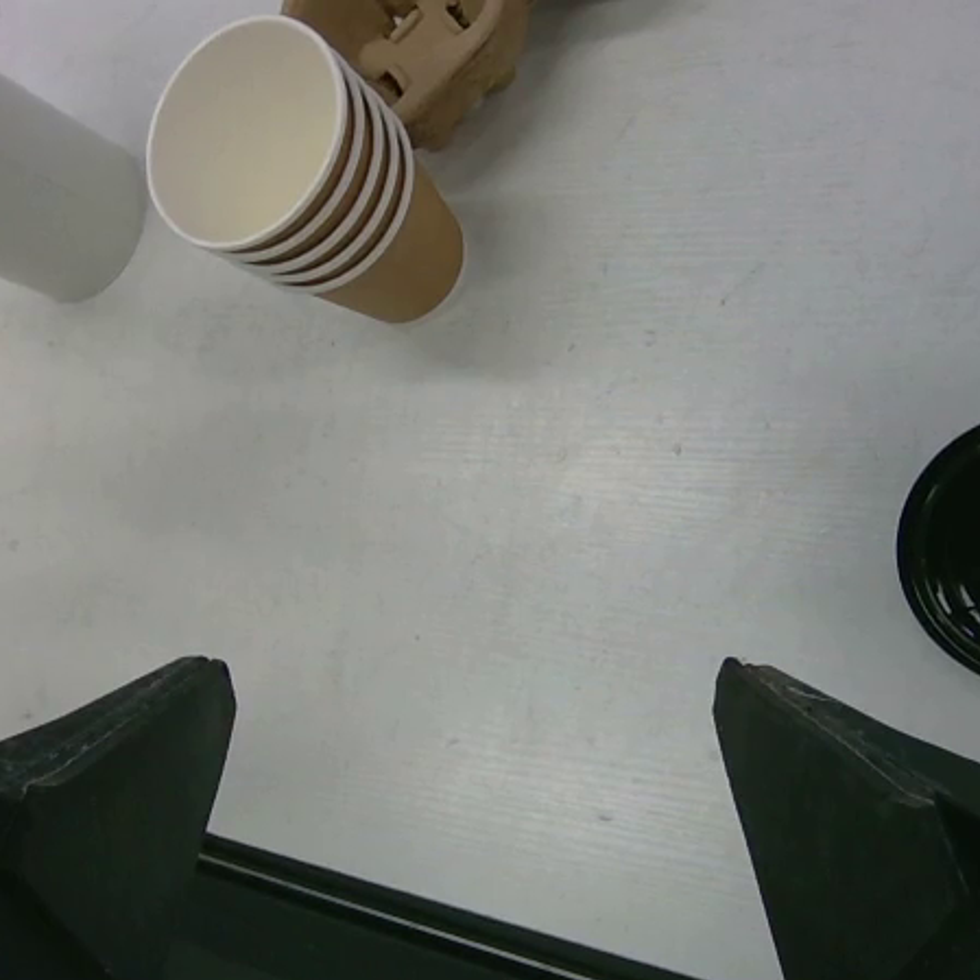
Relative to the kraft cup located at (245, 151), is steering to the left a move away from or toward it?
toward
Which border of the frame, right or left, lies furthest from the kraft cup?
right
